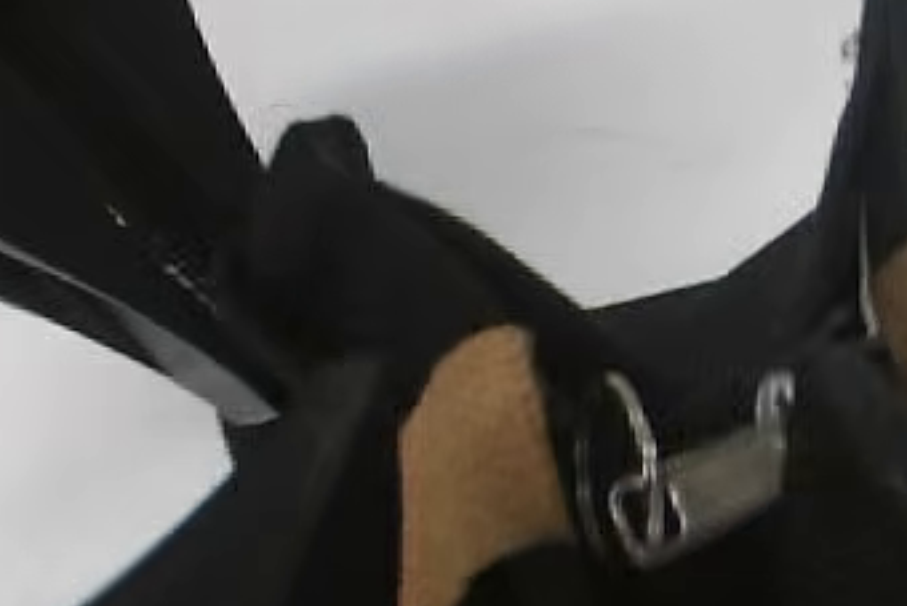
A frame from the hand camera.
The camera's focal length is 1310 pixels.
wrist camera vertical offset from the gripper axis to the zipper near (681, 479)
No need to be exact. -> 19 mm down
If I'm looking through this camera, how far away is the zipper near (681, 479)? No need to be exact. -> 150 mm
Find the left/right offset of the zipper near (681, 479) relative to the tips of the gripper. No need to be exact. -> 10 mm right
